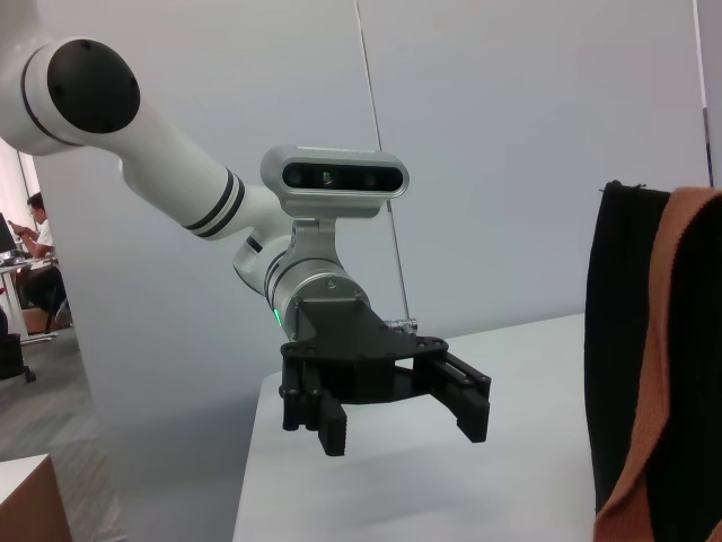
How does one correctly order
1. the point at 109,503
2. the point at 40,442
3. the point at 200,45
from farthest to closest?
the point at 40,442, the point at 109,503, the point at 200,45

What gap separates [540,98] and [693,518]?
25.30 inches

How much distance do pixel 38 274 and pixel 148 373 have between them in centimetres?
309.4

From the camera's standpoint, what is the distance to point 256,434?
64.1cm

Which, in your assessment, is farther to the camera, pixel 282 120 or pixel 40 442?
pixel 40 442

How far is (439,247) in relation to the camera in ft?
2.775

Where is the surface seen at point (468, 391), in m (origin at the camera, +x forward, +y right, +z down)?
(0.378, 0.055, 0.066)

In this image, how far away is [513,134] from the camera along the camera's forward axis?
0.832 m

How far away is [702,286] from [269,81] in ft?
2.019

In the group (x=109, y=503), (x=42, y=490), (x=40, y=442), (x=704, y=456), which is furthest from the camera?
(x=40, y=442)

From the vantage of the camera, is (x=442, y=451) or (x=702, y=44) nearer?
(x=442, y=451)

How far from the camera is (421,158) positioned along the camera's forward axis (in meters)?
0.825

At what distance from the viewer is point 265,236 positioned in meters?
0.571

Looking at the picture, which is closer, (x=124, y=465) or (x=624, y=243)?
(x=624, y=243)

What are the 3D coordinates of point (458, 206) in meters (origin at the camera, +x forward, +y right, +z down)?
(0.840, 0.111, -0.082)

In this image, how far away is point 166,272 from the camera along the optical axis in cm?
81.9

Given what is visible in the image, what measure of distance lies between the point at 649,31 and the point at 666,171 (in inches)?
6.68

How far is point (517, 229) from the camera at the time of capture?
2.798 ft

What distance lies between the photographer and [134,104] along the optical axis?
44.2 centimetres

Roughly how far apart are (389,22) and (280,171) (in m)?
0.437

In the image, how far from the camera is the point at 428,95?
0.812m

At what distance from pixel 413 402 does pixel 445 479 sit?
0.161 metres

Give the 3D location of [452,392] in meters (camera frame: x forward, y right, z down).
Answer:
(0.386, 0.048, 0.068)
